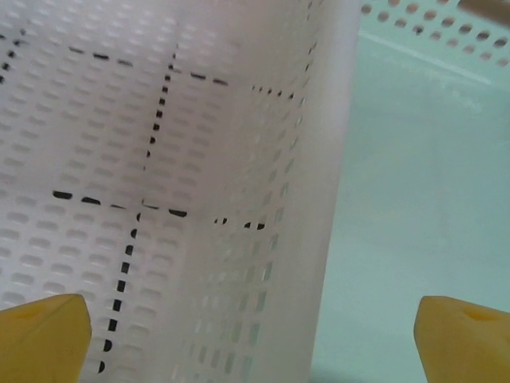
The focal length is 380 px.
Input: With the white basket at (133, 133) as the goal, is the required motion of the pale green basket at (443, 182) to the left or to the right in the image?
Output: left
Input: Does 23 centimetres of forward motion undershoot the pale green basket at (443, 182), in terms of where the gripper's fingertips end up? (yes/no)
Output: No
